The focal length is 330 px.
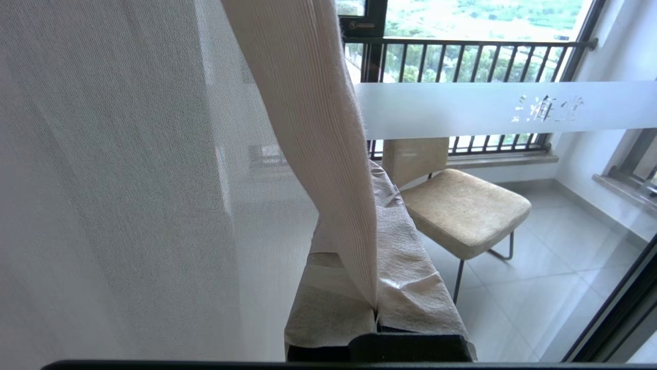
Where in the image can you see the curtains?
(318, 127)

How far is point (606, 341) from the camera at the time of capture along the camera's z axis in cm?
79.5
